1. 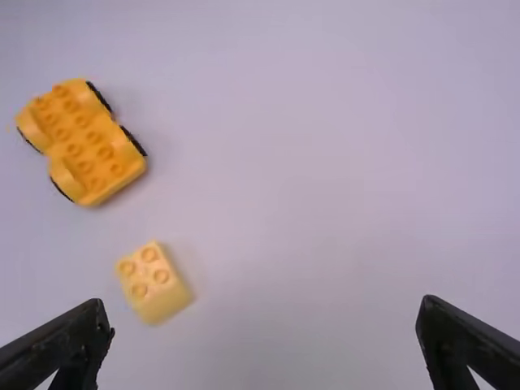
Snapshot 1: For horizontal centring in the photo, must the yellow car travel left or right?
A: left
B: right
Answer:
B
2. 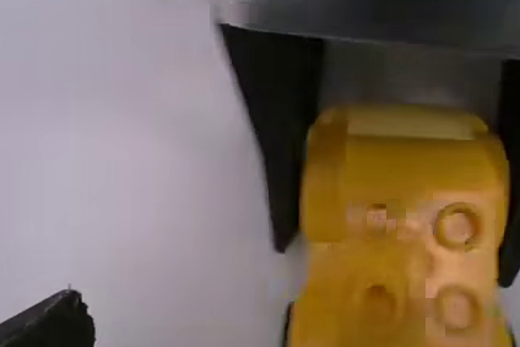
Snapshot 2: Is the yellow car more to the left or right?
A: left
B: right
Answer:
B
